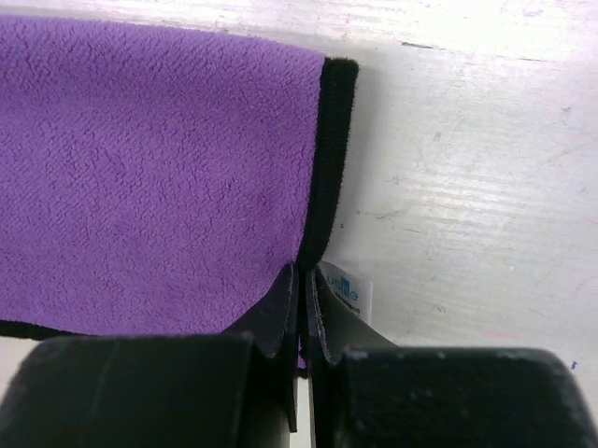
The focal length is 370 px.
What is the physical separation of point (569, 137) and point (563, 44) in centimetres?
2.8

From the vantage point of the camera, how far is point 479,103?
0.117 meters

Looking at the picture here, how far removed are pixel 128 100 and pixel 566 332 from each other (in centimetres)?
18.8

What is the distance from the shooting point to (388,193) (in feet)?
0.438

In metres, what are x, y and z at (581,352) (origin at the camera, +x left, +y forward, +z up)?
(-0.111, 0.147, -0.050)

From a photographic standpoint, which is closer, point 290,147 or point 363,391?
point 363,391

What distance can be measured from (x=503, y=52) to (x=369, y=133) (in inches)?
1.83

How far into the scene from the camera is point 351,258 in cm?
14.6

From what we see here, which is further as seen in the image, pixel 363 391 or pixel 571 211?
pixel 571 211

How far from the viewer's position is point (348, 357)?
0.111ft

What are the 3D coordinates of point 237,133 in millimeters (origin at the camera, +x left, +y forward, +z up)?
(24, 128, 34)

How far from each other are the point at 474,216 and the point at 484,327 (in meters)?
0.049

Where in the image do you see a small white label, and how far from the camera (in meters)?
(350,290), 0.152 meters

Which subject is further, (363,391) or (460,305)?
(460,305)

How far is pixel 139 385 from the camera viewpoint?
0.031 m

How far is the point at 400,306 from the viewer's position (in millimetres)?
151

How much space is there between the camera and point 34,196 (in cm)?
15.1

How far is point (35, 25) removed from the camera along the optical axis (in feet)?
0.393
